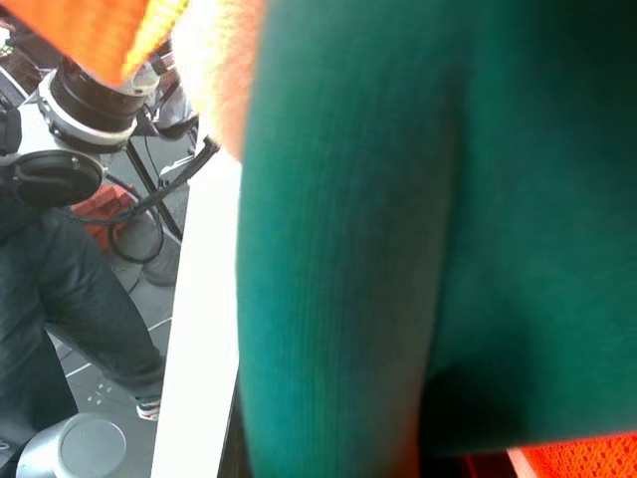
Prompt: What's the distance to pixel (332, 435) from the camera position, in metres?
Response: 0.054

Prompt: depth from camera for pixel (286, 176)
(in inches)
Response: 1.9

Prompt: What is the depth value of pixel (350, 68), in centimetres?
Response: 4.7

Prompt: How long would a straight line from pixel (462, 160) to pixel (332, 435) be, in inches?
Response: 1.6

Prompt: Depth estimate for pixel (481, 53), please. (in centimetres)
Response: 4.8

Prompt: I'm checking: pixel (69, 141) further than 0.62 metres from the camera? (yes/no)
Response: no

